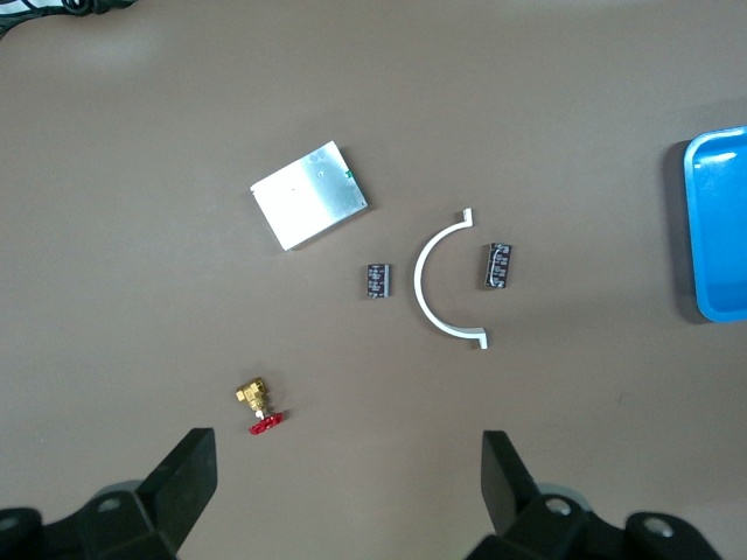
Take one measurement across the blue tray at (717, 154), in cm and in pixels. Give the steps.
Physical size ≈ 25.9 cm
Edge pixels: (715, 132), (715, 321)
Apparent size = 321 - 132 = 189 px
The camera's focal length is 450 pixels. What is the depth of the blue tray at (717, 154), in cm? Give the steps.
Distance from the camera = focal length · physical size / apparent size = 450 · 25.9 / 189 = 61.7 cm
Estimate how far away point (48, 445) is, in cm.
69.2
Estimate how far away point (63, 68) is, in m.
0.639
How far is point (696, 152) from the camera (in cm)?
62.8
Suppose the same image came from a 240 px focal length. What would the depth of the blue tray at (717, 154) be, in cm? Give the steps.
Distance from the camera = focal length · physical size / apparent size = 240 · 25.9 / 189 = 32.9 cm
